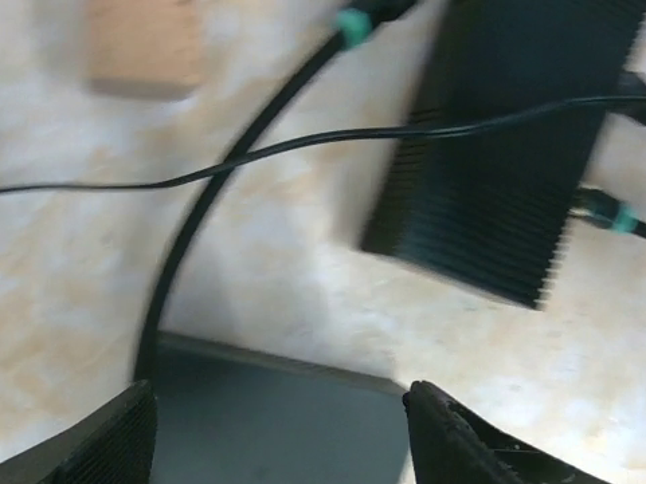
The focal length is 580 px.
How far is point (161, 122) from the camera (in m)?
0.185
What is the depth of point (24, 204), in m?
0.179
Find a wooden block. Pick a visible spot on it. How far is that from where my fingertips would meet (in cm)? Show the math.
Where the fingertips would meet: pixel (283, 397), depth ≈ 14.9 cm
Wooden block: pixel (145, 32), depth ≈ 15.1 cm
Forward = object depth − fingertip depth = 15.1 − 14.9 = 0.2 cm
Right of the fingertips ≈ -3.6 cm
Down from the fingertips ≈ -9.5 cm
Distance = √(forward² + right² + down²) = √(0.2² + (-3.6)² + (-9.5)²) = 10.2 cm
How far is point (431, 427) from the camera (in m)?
0.126
